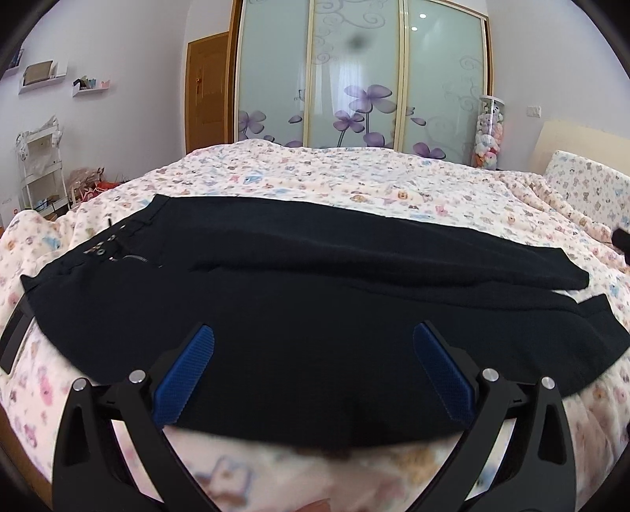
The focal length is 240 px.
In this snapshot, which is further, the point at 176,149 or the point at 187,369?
the point at 176,149

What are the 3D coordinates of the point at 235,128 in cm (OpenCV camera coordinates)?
(-80.7, -131.5, 212.7)

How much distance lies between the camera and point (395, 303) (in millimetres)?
230

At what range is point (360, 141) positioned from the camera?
2.006 metres

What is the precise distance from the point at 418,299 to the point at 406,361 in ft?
0.278

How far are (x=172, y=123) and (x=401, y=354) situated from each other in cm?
354.1

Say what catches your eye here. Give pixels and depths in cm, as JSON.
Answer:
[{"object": "dotted grip texture", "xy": [185, 374], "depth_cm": 7.6}]

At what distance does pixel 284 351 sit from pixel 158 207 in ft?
1.395

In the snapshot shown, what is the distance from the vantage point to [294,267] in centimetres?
26.1

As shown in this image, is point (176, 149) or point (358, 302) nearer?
point (358, 302)

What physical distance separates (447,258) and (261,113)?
2329mm

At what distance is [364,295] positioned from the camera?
23.9 cm

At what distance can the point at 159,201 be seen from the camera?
43.8 cm

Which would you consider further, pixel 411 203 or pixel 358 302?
pixel 411 203

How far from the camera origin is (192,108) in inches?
99.35

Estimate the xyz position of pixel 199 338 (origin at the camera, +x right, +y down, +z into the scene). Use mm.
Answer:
(-51, 36, 94)

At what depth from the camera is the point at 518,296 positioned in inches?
8.78

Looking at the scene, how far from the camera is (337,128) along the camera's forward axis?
197.8 cm
